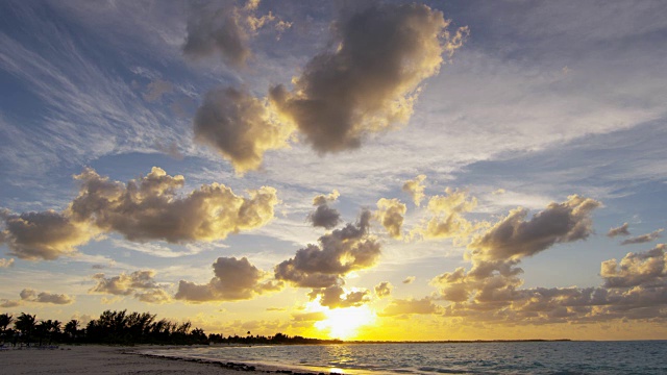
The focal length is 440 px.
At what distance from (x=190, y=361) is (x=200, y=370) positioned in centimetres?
2040

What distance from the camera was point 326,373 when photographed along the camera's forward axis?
52688mm

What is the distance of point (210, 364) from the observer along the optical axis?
216 feet

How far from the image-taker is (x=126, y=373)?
45.3 meters

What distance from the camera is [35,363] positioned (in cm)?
6009

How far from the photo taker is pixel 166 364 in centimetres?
6338

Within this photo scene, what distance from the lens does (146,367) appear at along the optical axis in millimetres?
55375

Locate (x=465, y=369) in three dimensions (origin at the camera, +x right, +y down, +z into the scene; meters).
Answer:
(22.07, 30.44, 73.19)

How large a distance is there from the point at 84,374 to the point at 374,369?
40179 mm

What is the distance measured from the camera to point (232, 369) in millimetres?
56281

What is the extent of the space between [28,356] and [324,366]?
2057 inches

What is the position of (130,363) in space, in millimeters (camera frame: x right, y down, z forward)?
(-29726, 25752, 64125)

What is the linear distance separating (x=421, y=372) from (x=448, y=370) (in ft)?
32.9

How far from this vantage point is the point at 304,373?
170 feet

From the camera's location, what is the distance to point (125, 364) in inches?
2422

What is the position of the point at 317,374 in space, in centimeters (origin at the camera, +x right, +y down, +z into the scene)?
(-186, 2152, 5031)
